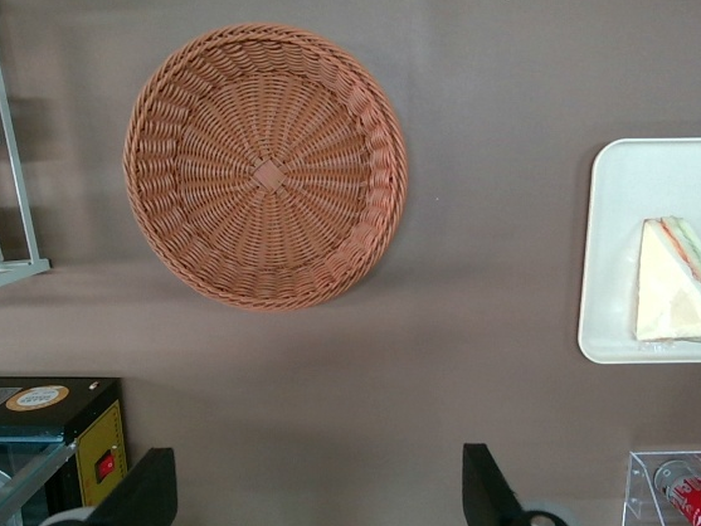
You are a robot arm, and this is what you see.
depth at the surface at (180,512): 25.6 in
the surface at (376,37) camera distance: 20.9 in
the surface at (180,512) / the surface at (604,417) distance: 22.5 in
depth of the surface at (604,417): 23.9 in
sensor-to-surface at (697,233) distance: 22.1 in
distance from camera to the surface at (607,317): 22.9 in
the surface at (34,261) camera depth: 22.6 in
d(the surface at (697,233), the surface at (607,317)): 5.5 in
